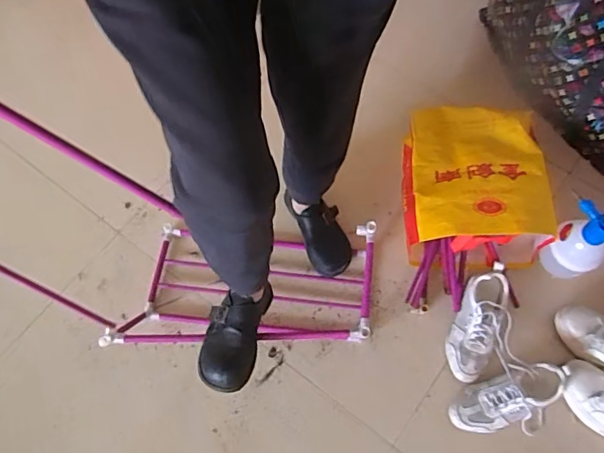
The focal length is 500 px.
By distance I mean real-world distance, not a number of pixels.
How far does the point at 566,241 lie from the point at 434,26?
1304 millimetres

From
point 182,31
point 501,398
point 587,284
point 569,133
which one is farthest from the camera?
point 569,133

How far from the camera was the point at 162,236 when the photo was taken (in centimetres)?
124.5

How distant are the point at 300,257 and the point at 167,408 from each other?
45.1 centimetres

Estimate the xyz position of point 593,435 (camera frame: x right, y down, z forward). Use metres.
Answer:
(0.650, 0.466, 1.059)

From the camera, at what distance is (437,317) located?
1.141 metres

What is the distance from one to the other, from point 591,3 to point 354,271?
79.5cm

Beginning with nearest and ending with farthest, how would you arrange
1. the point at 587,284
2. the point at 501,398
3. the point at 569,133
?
the point at 501,398 → the point at 587,284 → the point at 569,133

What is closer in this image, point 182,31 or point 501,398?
point 182,31

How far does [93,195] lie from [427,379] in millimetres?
952

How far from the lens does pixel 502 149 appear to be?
114.4 centimetres

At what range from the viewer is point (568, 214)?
4.134 ft

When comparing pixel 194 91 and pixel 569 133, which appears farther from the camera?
pixel 569 133

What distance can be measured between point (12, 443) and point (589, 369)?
1.325 meters

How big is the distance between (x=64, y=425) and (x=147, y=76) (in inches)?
38.50

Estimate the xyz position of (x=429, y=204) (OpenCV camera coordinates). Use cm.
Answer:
(28.6, -5.0, 109.5)

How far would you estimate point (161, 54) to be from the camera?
1.597 feet

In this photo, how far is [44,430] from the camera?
1.170 metres

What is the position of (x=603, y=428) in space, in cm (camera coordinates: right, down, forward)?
(66.2, 44.5, 104.1)

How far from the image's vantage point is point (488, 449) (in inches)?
41.94

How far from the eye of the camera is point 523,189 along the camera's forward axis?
3.521ft

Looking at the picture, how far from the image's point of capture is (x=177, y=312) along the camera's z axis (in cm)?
119.4

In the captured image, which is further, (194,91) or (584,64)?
(584,64)
